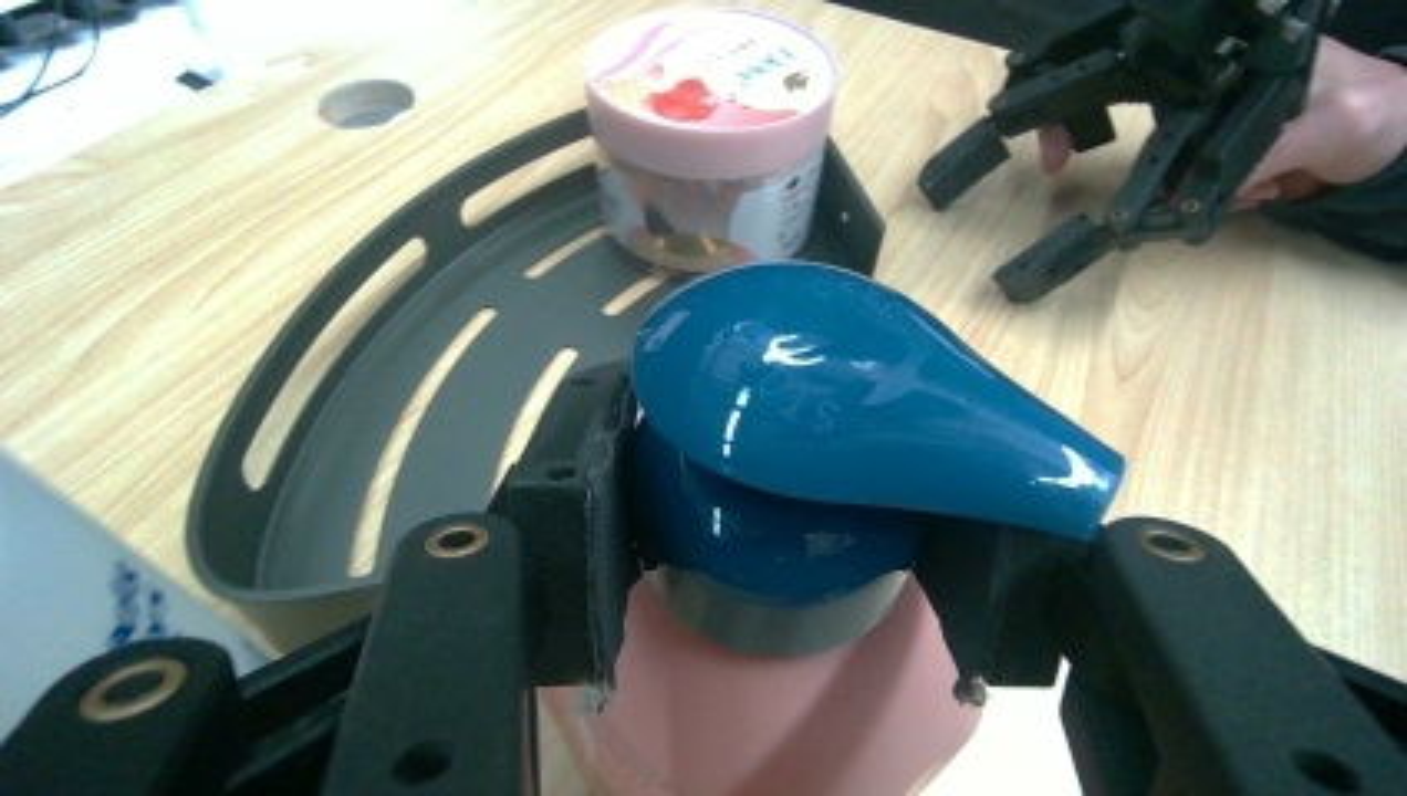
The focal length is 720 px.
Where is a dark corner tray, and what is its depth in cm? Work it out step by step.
Position in the image: (270, 532)
Endpoints: (322, 281), (503, 451)
Size in the image = √((503 − 322)² + (451 − 281)²) = 248 px
True size ≈ 8.3 cm
Distance = focal length × true size / size in the image = 720 × 8.3 / 248 = 24.1 cm
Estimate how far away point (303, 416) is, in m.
0.24
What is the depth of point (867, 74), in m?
0.42
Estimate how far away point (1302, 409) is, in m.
0.27
